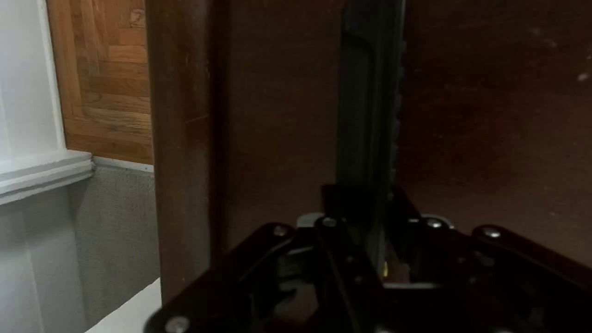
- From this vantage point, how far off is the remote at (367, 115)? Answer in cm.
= 14.3
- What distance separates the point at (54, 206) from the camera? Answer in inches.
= 53.5
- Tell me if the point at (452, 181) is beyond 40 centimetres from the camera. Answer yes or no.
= No
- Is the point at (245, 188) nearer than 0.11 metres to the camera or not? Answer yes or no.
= No
